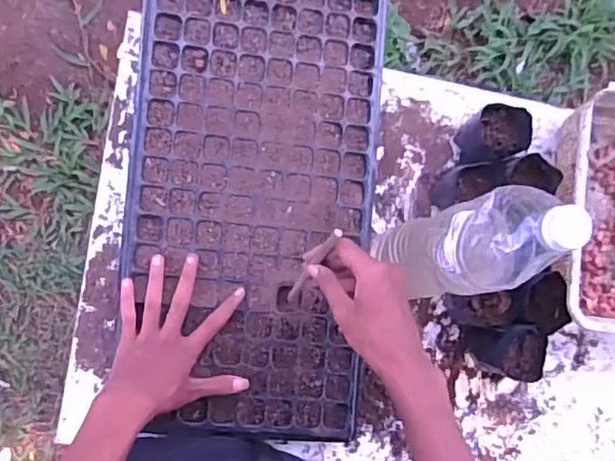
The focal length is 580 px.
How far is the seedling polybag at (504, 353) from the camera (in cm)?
69.5
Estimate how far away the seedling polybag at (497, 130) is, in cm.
70.4
